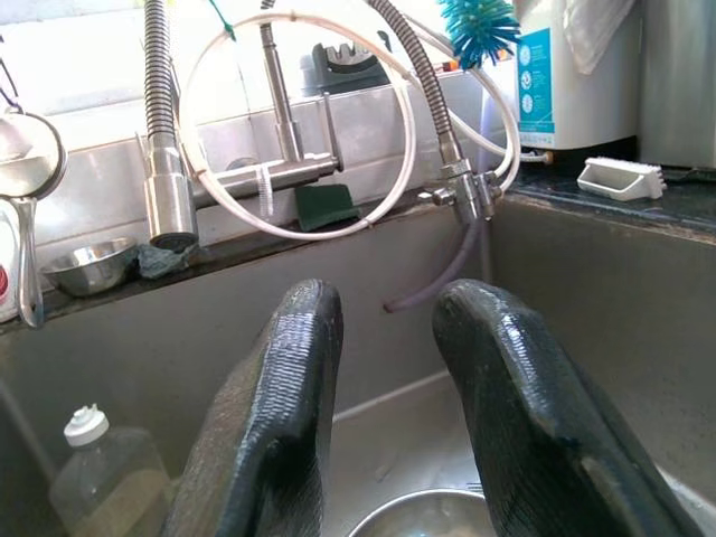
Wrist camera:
Along the optical axis, the point at <383, 317> lies beyond the point at <572, 266> by 3.9 inches.
Along the optical axis, the point at <387, 145> lies beyond the point at <81, 368> by 4.3 inches.
Along the optical axis, the point at <593, 106> lies beyond the point at <695, 22> by 3.2 inches.
Measured from the camera, the point at <370, 152> is 19.8 inches away.
From the point at <370, 152> to the point at <387, 145> it is 0.9 inches.
The point at <593, 106> lies at a distance from the point at <695, 22> of about 3.8 inches.
